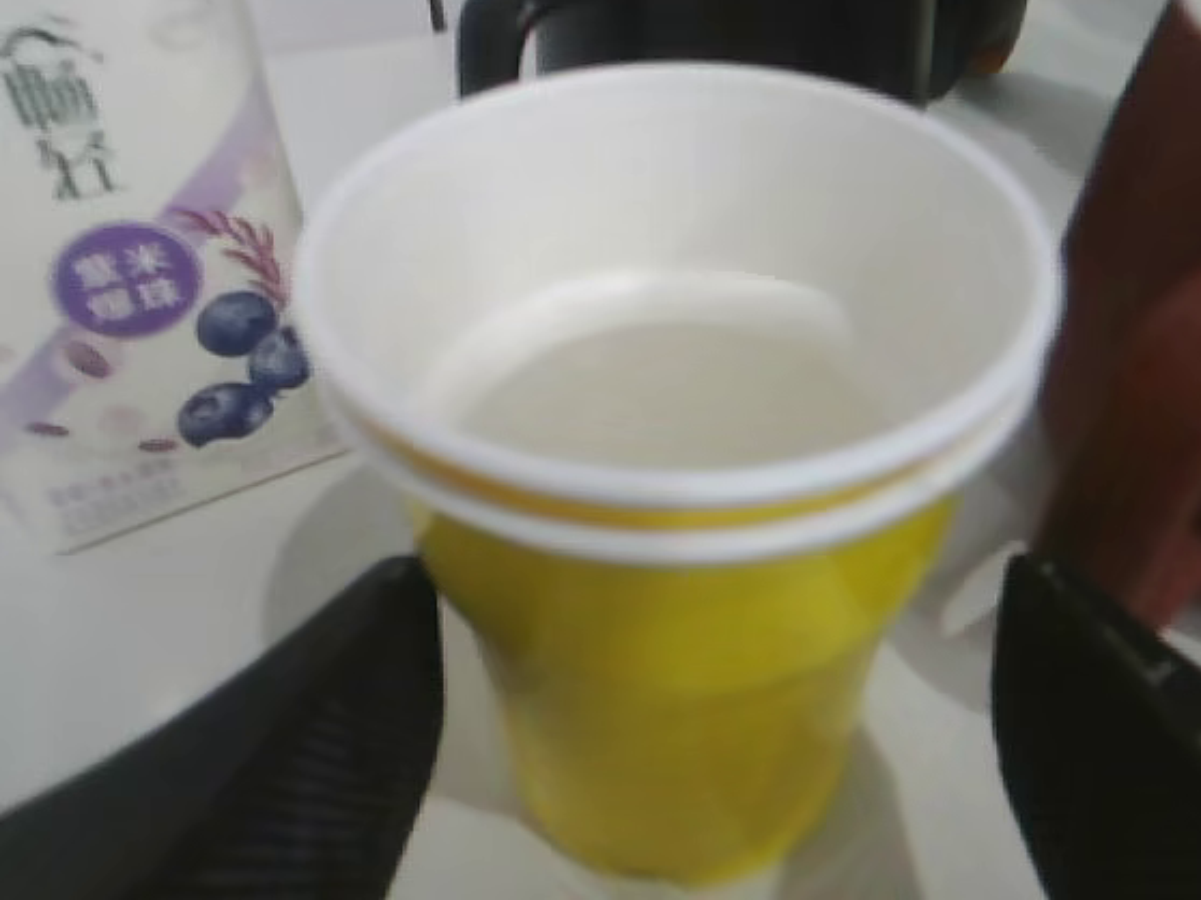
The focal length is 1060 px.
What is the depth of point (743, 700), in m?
0.100
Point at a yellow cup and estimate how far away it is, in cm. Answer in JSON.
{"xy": [681, 621], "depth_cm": 8.8}
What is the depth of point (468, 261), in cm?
11.8
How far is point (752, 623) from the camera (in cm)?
9.0
